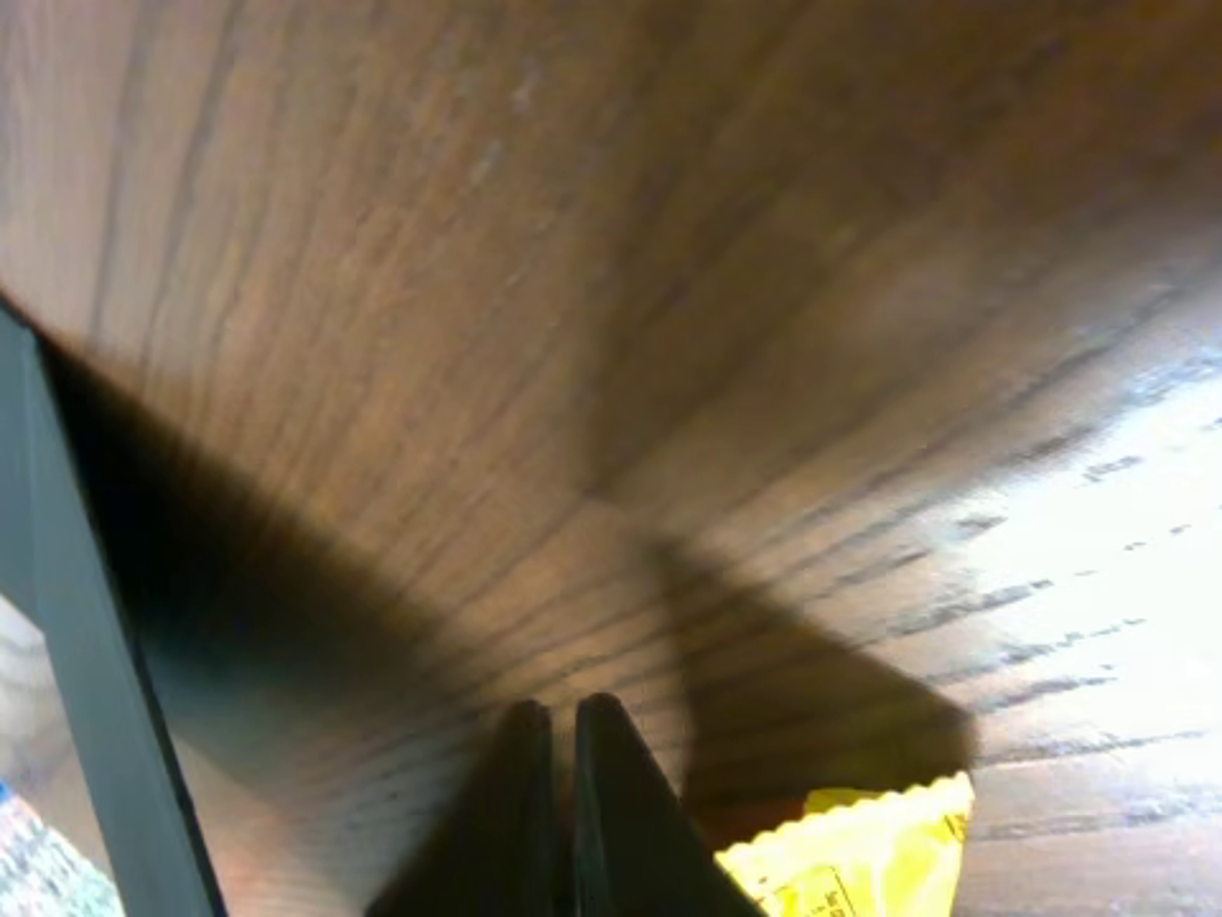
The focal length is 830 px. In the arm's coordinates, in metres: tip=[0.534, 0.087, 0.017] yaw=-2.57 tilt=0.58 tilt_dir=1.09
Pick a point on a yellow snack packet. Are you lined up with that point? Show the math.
Yellow snack packet: at (861, 862)
Where the gripper would land: (651, 600)
Error right in the image ≈ 0.035 m
Error up in the image ≈ -0.011 m
Image right, in the arm's axes = (cos(yaw), sin(yaw)) = (cos(-2.57), sin(-2.57)) = (-0.841, -0.541)
Image up, in the arm's axes = (-sin(yaw), cos(yaw)) = (0.541, -0.841)
Move = error right × image right + error up × image up = 0.035 × (-0.841, -0.541) + (-0.011) × (0.541, -0.841) = (-0.035, -0.010) m
New position = tip + move = (0.534, 0.087) + (-0.035, -0.010) = (0.499, 0.077) m
Distance to move = √((-0.035)² + (-0.010)²) = 0.036 m
Lined up (within 0.02 m)? 0.036 ≥ 0.02, so no
